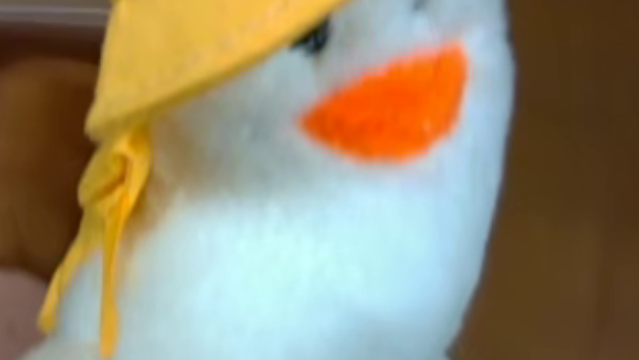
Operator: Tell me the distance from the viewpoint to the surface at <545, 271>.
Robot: 348 mm
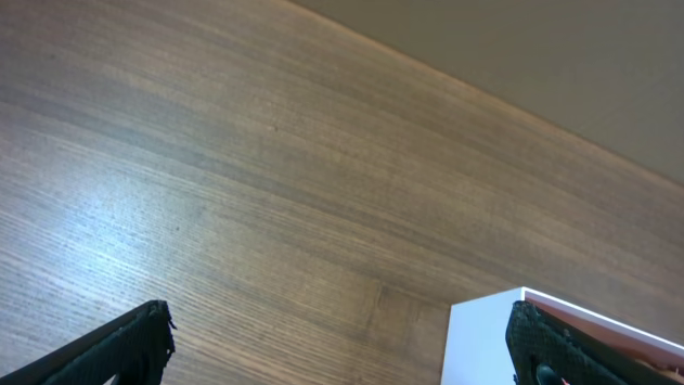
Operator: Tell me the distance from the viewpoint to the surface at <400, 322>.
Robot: 293 mm
